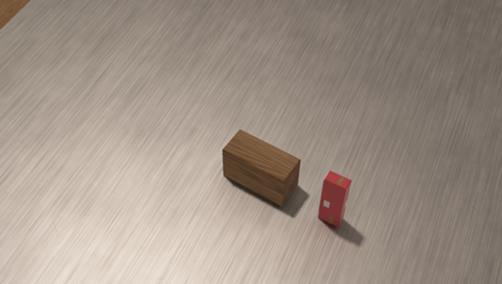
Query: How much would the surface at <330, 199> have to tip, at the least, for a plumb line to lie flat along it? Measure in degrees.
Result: ~0 deg.
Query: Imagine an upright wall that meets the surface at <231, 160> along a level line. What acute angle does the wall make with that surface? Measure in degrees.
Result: ~0 deg.
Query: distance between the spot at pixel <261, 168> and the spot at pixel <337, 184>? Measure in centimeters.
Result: ~7.7 cm.
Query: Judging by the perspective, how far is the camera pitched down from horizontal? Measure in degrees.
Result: ~51 deg.
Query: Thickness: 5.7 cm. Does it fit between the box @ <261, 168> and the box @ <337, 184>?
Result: No.
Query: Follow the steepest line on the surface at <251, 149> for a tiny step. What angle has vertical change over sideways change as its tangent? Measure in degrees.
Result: ~0 deg.
